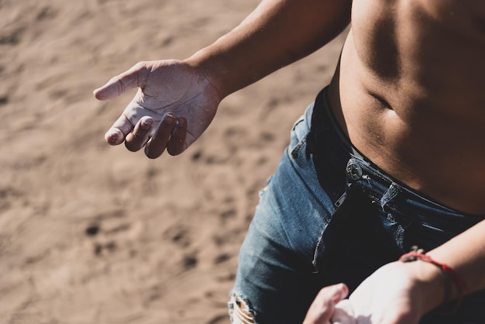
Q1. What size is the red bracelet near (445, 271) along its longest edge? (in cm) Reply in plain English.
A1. From one end to the other, the red bracelet near (445, 271) is roughly 6 centimetres.

